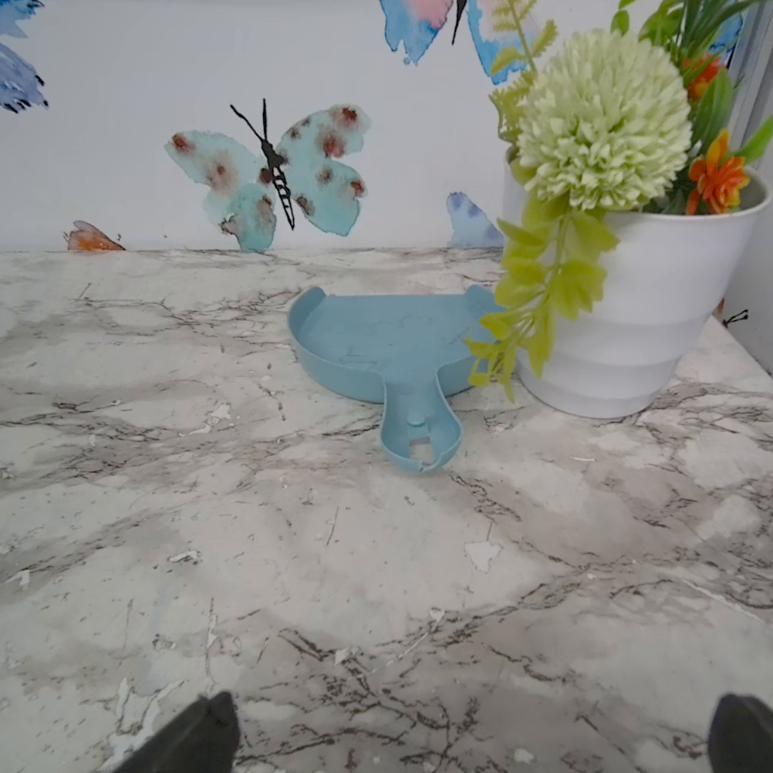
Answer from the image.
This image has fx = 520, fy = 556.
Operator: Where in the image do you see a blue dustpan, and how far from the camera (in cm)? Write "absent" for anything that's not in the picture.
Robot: (397,337), 34.5 cm
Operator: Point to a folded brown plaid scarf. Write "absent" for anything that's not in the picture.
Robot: absent
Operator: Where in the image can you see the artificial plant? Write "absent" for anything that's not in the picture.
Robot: (638,298)
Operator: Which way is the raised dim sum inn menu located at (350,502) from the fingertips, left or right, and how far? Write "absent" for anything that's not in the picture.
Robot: absent
